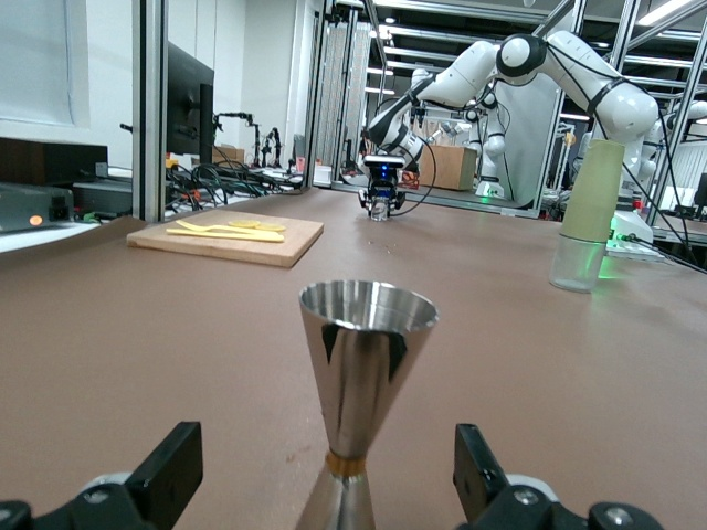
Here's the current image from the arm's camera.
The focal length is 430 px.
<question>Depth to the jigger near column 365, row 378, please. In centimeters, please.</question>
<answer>Approx. 13.0 cm.</answer>
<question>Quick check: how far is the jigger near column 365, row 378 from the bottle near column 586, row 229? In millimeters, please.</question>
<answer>Approx. 642 mm.</answer>
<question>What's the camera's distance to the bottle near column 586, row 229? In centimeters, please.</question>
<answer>Approx. 65.9 cm.</answer>
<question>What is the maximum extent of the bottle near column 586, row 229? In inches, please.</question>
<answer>Approx. 9.2 in.</answer>
